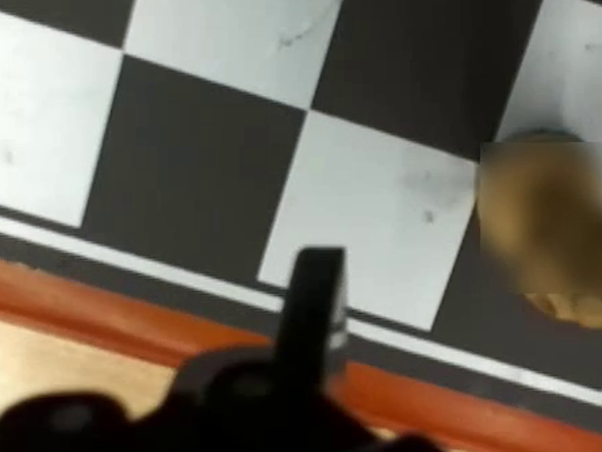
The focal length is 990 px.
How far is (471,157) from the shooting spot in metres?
0.210

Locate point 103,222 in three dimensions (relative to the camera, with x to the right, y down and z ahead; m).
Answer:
(-0.042, -0.001, 0.222)

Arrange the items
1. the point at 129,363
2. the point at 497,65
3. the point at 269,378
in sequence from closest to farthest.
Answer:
1. the point at 269,378
2. the point at 497,65
3. the point at 129,363

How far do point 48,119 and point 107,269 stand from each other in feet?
0.115

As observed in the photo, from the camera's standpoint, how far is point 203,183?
0.713ft

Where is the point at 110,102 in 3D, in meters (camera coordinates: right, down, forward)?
(-0.039, -0.026, 0.214)

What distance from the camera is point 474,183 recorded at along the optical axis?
0.688 ft

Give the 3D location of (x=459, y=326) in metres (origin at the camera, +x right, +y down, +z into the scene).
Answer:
(0.036, 0.023, 0.221)

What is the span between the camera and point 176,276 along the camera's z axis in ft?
0.738

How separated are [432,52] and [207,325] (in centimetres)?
8.1

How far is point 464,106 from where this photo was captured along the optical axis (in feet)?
0.677

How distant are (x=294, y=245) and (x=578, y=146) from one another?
0.213ft

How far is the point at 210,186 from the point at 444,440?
0.082m

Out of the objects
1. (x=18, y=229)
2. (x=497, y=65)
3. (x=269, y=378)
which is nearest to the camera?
(x=269, y=378)

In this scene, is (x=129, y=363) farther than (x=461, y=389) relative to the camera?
Yes

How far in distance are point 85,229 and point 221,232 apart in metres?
0.029

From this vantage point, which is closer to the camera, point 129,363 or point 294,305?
point 294,305

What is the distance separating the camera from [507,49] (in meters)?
0.202

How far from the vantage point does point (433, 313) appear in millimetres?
220

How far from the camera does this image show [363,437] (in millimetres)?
105

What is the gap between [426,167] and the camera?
0.211 metres

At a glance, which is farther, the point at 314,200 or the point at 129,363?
the point at 129,363
